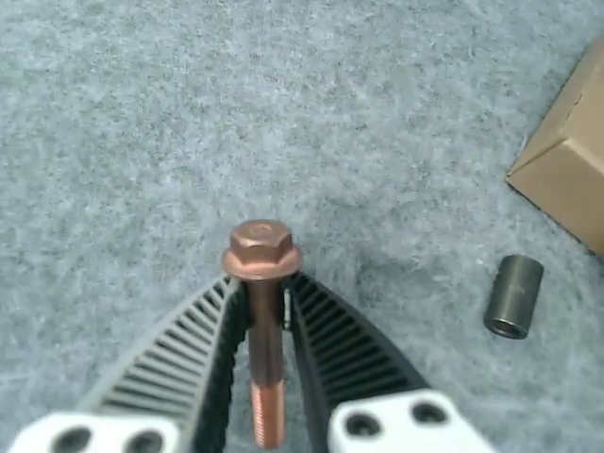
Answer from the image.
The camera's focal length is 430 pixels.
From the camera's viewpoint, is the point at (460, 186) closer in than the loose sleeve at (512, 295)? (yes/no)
no
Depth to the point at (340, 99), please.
23.2 centimetres
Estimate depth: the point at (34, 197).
18.4 centimetres
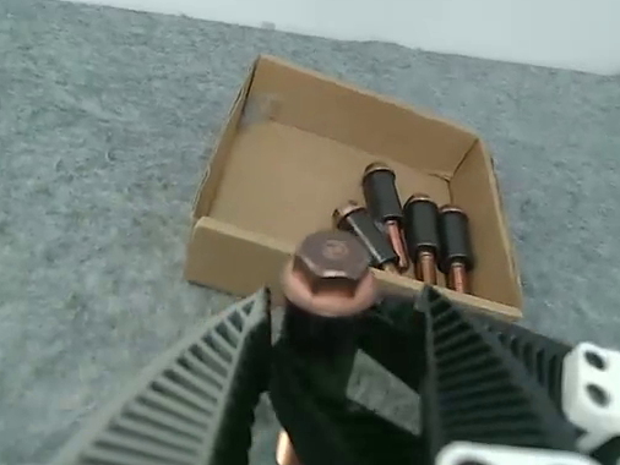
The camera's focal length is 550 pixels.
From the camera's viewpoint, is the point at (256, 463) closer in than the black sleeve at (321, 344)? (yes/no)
no
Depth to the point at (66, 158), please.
29.3 centimetres
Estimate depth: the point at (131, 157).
30.5 centimetres
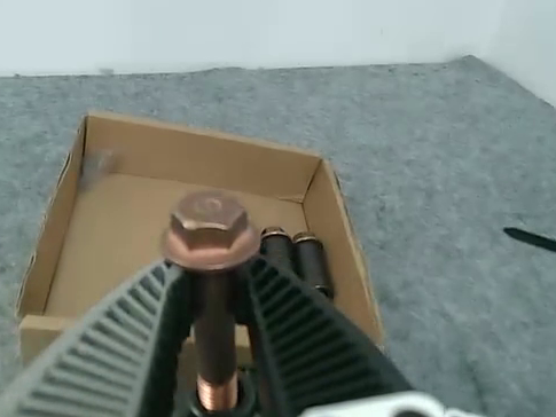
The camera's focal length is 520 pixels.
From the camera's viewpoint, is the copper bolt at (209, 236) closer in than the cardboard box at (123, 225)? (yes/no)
yes
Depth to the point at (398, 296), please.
35.0 centimetres
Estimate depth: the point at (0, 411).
7.6 centimetres
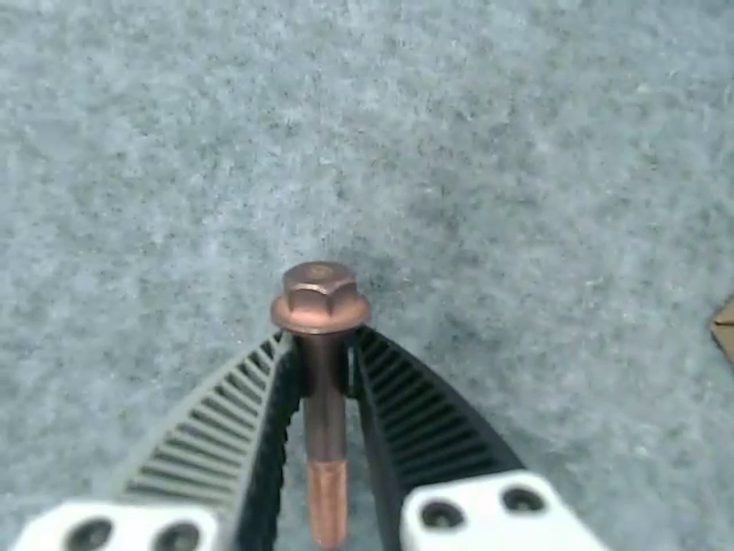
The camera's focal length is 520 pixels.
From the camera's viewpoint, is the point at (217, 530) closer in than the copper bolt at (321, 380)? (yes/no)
yes
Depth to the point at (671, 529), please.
17.1 centimetres
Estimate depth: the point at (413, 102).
17.2 centimetres
